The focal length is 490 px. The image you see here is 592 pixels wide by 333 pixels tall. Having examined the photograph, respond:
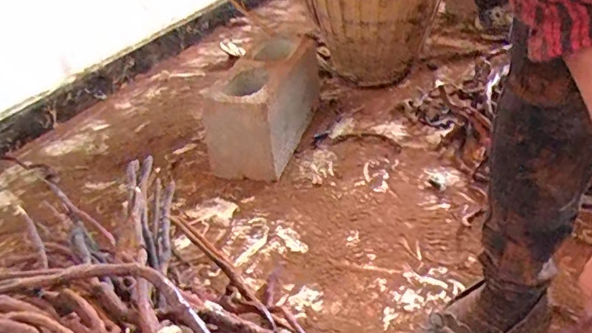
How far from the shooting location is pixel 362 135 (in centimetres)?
123.0

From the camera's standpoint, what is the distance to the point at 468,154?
3.525ft

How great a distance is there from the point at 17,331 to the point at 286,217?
642 millimetres

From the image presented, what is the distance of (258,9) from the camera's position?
8.207 ft

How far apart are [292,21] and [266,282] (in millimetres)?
1769

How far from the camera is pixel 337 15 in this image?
1311mm

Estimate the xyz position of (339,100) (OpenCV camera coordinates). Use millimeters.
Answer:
(124, -188, 1406)

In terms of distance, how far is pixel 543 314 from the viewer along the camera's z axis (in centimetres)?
69.0

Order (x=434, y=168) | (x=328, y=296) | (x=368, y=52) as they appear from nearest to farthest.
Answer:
(x=328, y=296), (x=434, y=168), (x=368, y=52)

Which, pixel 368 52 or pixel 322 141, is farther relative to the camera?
pixel 368 52

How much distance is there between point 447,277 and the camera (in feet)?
2.596

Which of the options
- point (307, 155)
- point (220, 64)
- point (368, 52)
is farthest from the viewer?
point (220, 64)

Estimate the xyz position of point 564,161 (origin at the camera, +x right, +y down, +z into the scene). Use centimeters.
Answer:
(26.9, -0.5, 49.1)

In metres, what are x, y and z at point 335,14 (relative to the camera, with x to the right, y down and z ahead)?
(0.106, -0.407, 1.314)

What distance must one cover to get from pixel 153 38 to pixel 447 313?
1729 mm

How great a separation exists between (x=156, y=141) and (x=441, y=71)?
2.968 feet

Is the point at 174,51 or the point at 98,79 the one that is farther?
the point at 174,51

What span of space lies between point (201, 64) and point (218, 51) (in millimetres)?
97

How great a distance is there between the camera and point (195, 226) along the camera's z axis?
0.975 metres

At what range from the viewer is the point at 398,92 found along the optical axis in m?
1.533

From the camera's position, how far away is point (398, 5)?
48.34 inches

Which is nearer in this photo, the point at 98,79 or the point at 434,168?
the point at 434,168

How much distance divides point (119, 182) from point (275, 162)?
40.5cm
